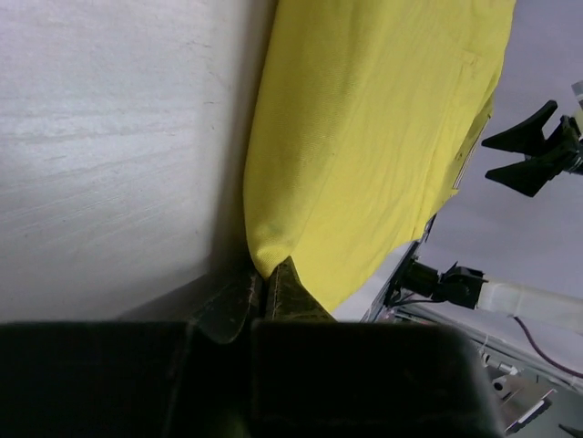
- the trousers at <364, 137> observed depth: 18.7 centimeters.
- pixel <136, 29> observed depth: 7.0 centimeters.
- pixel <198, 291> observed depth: 12.2 centimeters.
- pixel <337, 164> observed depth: 17.2 centimeters.
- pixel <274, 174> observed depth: 11.5 centimeters.
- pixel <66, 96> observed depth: 6.3 centimeters.
